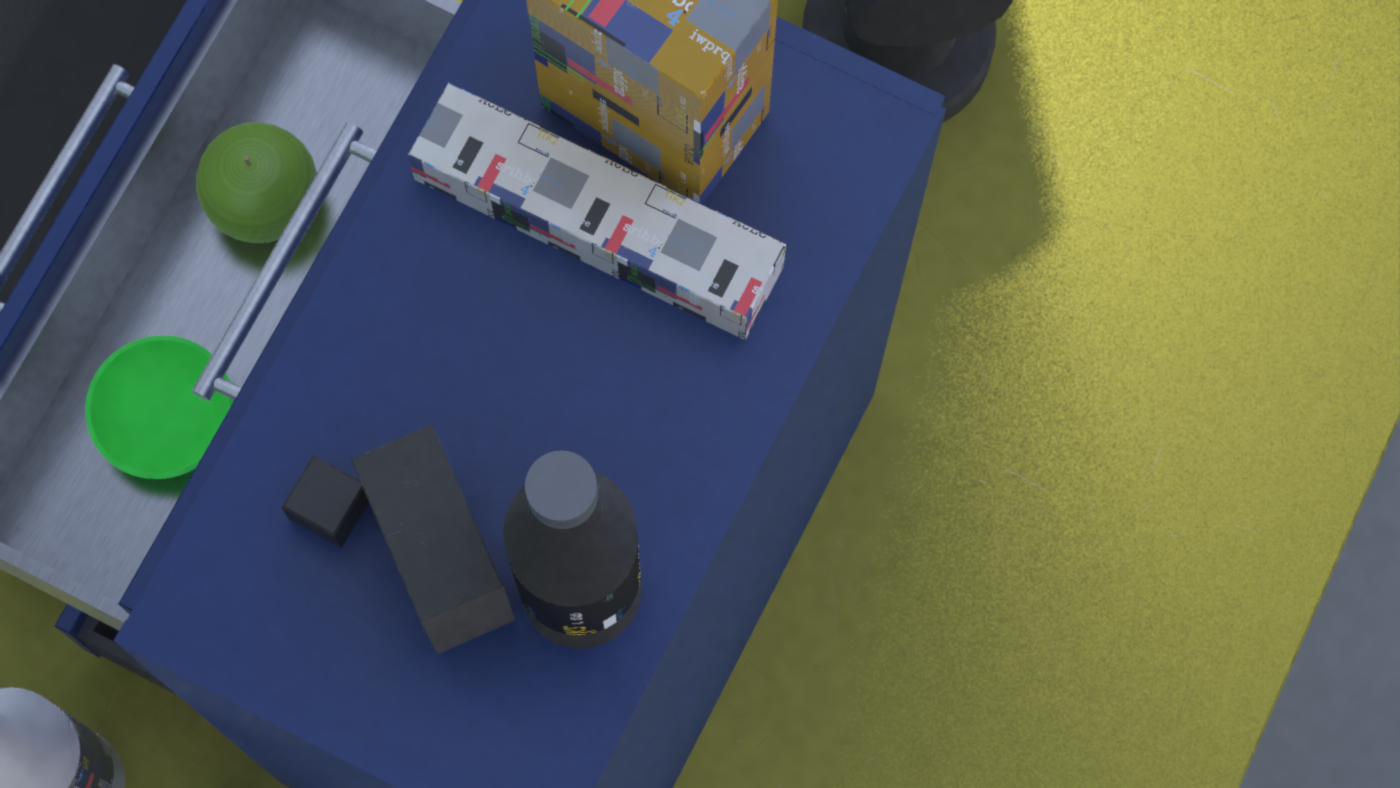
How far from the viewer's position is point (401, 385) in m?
1.418

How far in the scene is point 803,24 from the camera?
6.760ft

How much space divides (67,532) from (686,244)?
45.7 cm

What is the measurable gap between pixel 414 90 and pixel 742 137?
0.179 metres

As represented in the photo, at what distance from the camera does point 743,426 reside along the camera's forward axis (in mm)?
1413

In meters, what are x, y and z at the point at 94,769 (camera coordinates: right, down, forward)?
(-0.400, 0.248, 1.848)

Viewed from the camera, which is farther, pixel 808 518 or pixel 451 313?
pixel 808 518

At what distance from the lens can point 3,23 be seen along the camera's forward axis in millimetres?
2375

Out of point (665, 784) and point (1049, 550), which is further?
point (1049, 550)

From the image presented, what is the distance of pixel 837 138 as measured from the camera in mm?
1452

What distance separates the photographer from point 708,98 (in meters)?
1.303

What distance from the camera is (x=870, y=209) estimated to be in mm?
1443

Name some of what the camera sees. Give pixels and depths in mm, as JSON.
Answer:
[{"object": "bottle", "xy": [573, 552], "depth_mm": 1219}, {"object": "block", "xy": [326, 501], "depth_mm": 1371}]

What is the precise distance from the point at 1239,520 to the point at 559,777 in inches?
30.87

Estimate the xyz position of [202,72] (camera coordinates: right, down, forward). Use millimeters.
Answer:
(-290, -187, 1630)

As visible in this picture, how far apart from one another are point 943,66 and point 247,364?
636mm

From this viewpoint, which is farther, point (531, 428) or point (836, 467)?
point (836, 467)

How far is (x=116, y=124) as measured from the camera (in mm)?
1589
